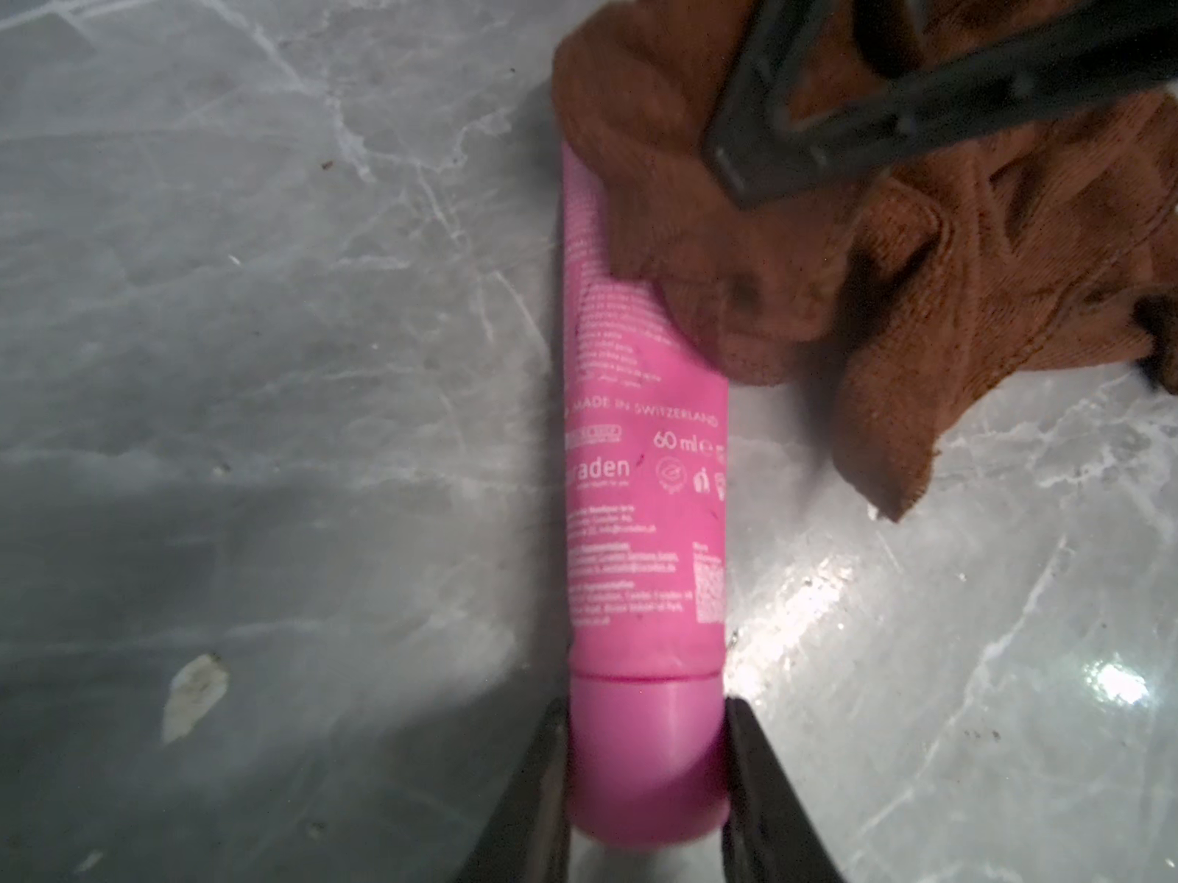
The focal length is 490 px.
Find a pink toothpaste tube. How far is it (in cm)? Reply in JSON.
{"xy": [648, 399], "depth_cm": 9.3}
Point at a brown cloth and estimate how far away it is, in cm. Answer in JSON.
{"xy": [1016, 252], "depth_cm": 13.5}
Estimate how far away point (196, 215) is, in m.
0.105
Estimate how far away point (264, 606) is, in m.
0.094
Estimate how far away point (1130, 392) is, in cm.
15.7
